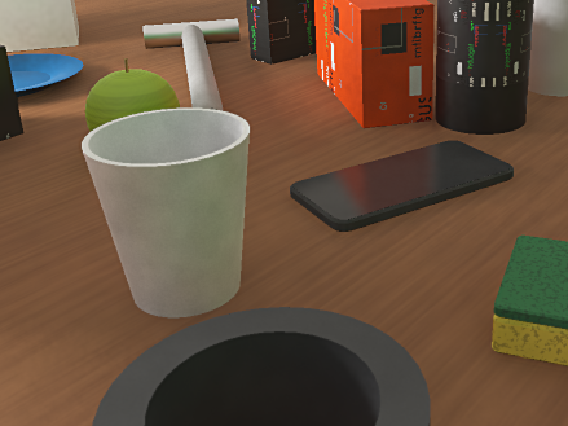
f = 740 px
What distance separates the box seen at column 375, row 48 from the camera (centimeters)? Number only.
57.8
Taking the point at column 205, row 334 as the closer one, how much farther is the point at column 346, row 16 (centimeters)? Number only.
32.4
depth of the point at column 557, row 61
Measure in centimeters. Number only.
63.7
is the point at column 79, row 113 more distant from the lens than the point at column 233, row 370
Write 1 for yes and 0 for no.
1
